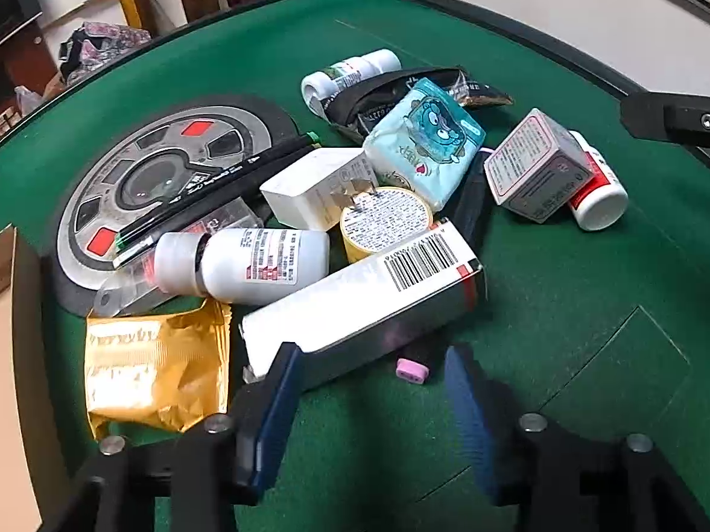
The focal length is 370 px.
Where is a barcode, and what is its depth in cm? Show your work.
Pixel: (425, 258)
Endpoints: (390, 275), (448, 246)
Span in pixels = sqrt((448 - 390)**2 + (275 - 246)**2) = 65 px
Real span ~ 2.7 cm
Distance from the camera = focal length * real span / span in pixels = 370 * 2.7 / 65 = 15.4 cm
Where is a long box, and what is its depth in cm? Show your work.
Pixel: (388, 299)
Endpoints: (250, 365), (476, 258)
Span in pixels = sqrt((476 - 250)**2 + (365 - 258)**2) = 250 px
Real span ~ 9.7 cm
Distance from the camera = focal length * real span / span in pixels = 370 * 9.7 / 250 = 14.4 cm
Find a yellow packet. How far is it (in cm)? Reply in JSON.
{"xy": [160, 370], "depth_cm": 13.2}
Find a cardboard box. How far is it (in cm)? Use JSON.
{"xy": [539, 165], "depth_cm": 16.5}
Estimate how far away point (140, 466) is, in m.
0.063
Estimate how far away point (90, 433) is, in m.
0.132
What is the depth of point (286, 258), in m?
0.151
